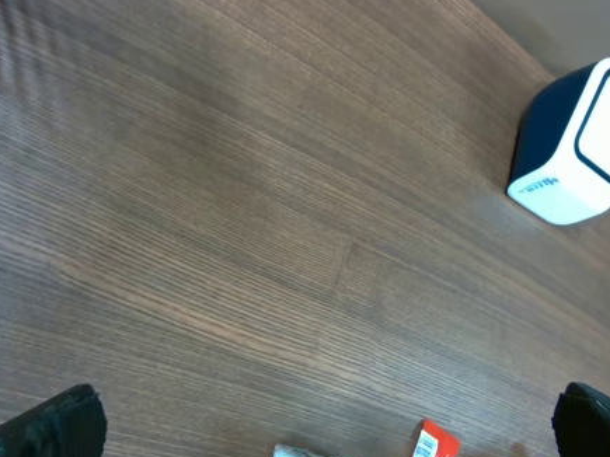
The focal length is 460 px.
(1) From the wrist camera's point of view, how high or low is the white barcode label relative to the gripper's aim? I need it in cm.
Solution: I'd say 20.7 cm down.
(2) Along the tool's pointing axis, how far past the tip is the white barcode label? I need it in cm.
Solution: Around 16.3 cm to go.
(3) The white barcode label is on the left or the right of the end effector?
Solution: Going by the photo, right.
